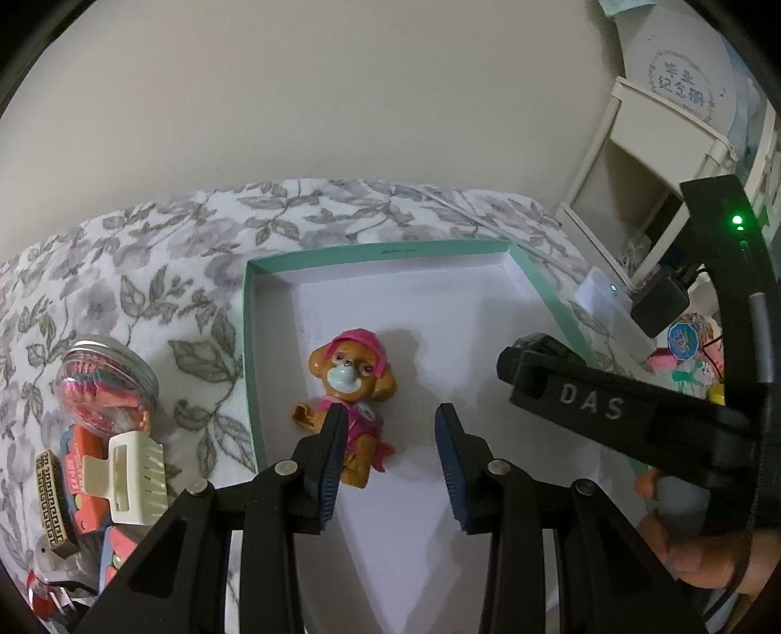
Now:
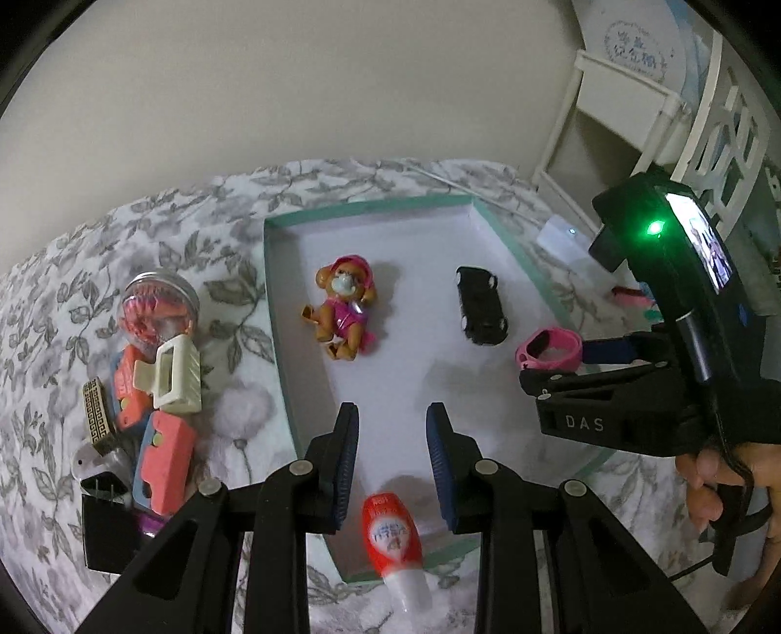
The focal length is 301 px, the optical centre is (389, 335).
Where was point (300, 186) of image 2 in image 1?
[298, 212]
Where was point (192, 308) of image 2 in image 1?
[147, 394]
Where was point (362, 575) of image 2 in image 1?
out of view
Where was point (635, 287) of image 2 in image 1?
[666, 345]
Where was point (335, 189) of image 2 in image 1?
[341, 219]
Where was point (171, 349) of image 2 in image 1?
[124, 447]
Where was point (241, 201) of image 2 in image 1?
[224, 227]
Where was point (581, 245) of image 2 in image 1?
[622, 305]
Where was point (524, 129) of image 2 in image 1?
[554, 160]
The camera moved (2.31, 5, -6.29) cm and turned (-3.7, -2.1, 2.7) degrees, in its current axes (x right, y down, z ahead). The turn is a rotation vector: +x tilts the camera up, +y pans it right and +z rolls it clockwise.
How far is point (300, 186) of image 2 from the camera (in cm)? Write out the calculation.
In image 1: (298, 212)
Lens distortion: too large to triangulate
Depth by eye ≈ 33.8 cm
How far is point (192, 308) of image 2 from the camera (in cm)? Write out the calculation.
In image 1: (147, 394)
Lens distortion: too large to triangulate
Depth by eye ≈ 18.9 cm
